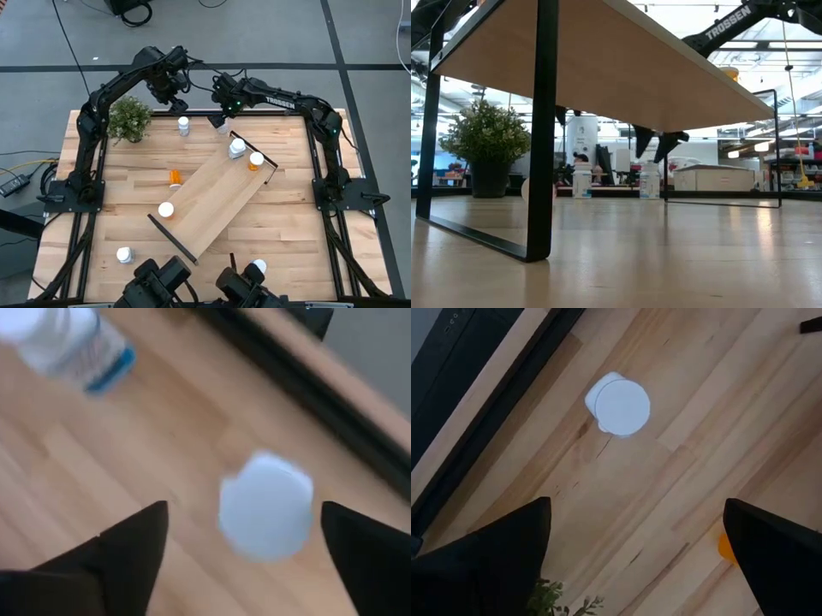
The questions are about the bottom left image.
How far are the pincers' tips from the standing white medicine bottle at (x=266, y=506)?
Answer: 0.011 metres.
